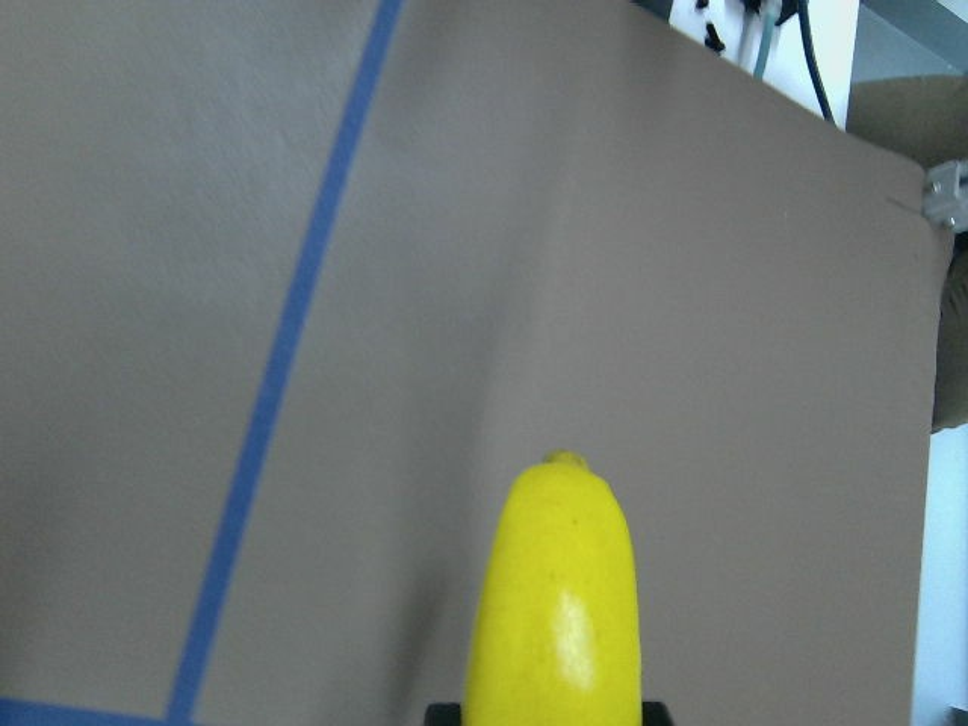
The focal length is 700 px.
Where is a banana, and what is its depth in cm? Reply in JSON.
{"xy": [555, 661], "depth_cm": 13.5}
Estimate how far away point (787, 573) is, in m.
0.380
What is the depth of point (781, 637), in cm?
37.1
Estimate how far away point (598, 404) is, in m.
0.364
